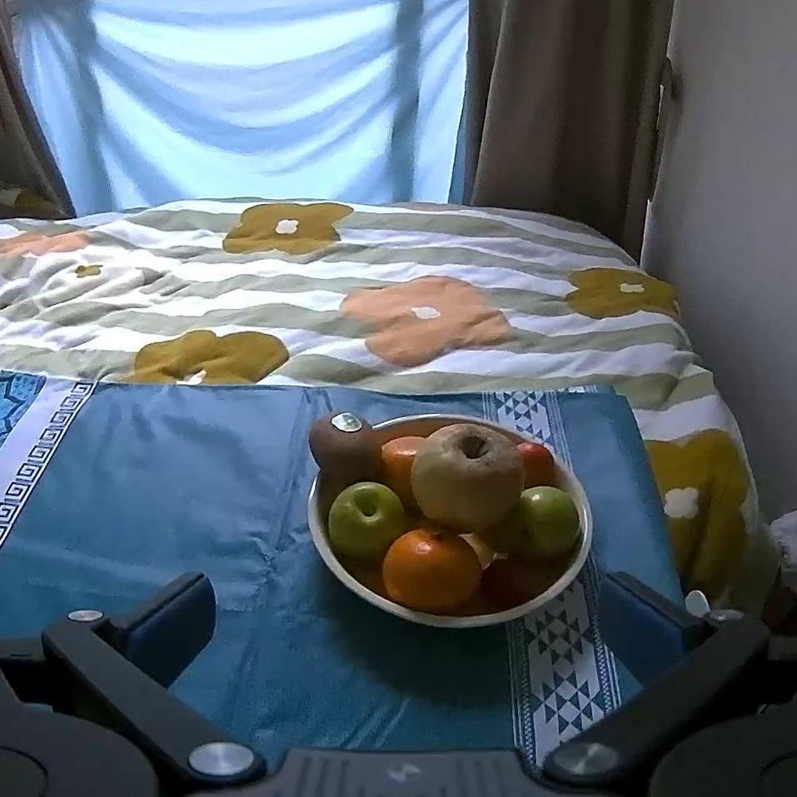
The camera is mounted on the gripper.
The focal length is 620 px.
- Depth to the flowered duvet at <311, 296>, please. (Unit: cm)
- 109 cm.
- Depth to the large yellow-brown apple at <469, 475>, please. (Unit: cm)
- 38 cm.
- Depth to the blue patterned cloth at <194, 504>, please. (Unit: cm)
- 47 cm.
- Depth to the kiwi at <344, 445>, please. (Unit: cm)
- 43 cm.
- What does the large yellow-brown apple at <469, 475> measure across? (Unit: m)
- 0.07 m.
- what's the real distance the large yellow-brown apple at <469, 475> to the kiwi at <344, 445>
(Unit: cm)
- 10 cm.
